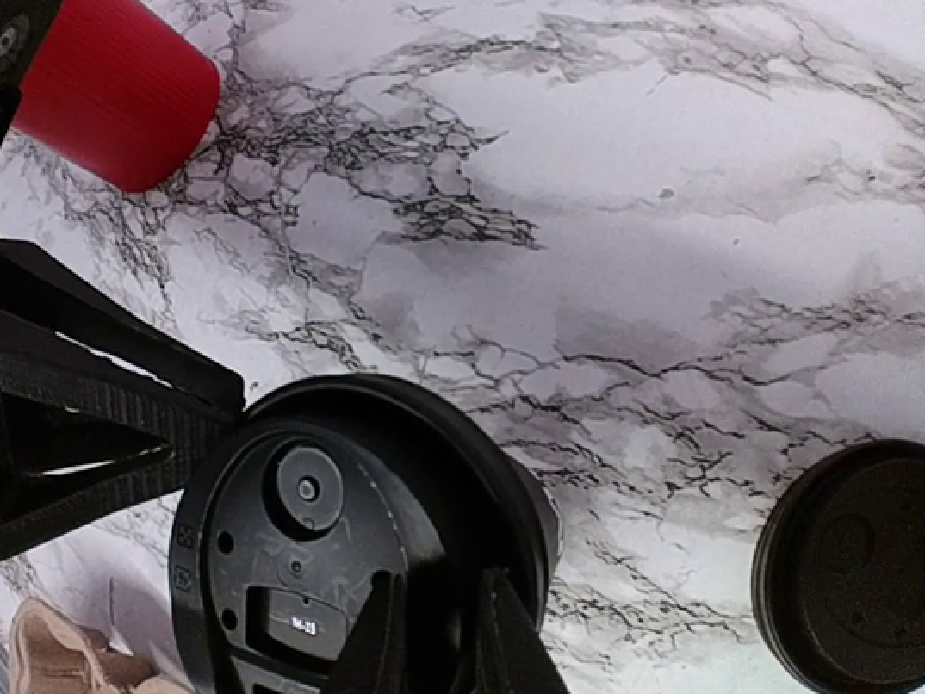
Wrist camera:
Operator: If you trim the photo inward from its right edge, which gets cut off first, the red cup or the black lid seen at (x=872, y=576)?
(A) the red cup (B) the black lid
Robot: B
Operator: First claim: the red cup is nearer the camera than the black lid. Second claim: the black lid is nearer the camera than the red cup. Which is false, the first claim or the second claim?
(A) the first claim (B) the second claim
Robot: A
Operator: Someone behind the camera has a finger on the black lid. Should I tell them to slide it right or left to reach the red cup?
(A) left (B) right
Robot: A
Operator: With view-space z negative in front of the camera, would the red cup or the black lid have a z of greater magnitude? Select the red cup or the black lid.
(A) the black lid (B) the red cup
Robot: B
Operator: Which is safer from a crop that removes the bottom part of the photo, the red cup or the black lid?
(A) the black lid (B) the red cup
Robot: B
